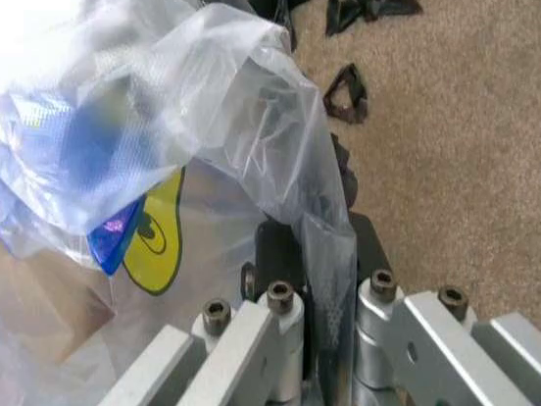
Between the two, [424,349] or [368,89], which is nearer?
[424,349]

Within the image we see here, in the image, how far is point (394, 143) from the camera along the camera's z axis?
0.390 m

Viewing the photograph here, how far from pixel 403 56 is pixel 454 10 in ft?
0.227

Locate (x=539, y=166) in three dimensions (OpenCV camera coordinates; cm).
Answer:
(27.1, -2.8, 31.6)

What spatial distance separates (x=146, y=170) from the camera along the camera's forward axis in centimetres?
9.5

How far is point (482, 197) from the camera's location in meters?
0.333

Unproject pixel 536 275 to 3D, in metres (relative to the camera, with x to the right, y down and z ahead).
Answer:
(0.251, 0.051, 0.294)

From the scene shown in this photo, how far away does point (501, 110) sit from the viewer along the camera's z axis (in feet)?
1.126

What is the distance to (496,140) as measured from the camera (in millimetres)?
339

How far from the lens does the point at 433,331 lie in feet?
0.233

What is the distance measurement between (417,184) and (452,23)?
0.524 ft

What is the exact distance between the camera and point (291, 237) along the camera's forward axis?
0.110 m

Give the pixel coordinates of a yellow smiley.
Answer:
[157,234]

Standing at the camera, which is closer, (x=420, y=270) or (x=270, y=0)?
(x=420, y=270)

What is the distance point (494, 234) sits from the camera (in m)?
0.320

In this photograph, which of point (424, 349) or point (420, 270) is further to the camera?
point (420, 270)

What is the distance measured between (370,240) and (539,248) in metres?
0.292

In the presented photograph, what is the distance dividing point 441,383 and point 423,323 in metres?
0.010
